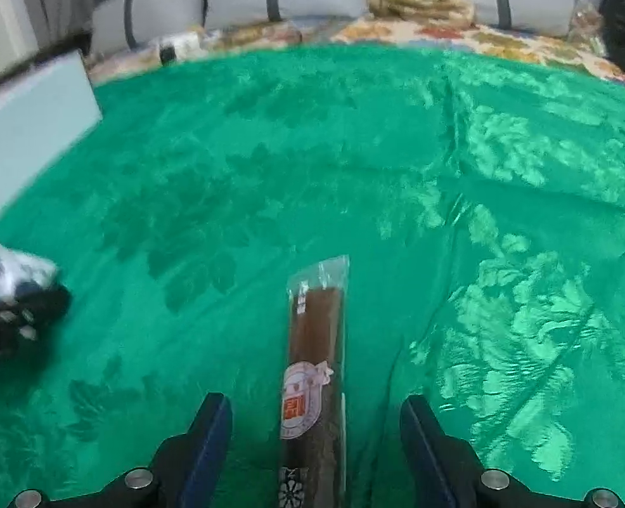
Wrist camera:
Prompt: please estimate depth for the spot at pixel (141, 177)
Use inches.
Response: 10.9

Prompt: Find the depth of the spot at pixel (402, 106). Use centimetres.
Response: 30.7

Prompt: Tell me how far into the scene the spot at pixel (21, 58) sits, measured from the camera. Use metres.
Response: 1.298

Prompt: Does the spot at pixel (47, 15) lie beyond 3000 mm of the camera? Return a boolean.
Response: false

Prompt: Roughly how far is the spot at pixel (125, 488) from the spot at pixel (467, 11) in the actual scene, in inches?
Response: 46.3

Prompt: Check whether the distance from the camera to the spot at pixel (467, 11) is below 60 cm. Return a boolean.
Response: false

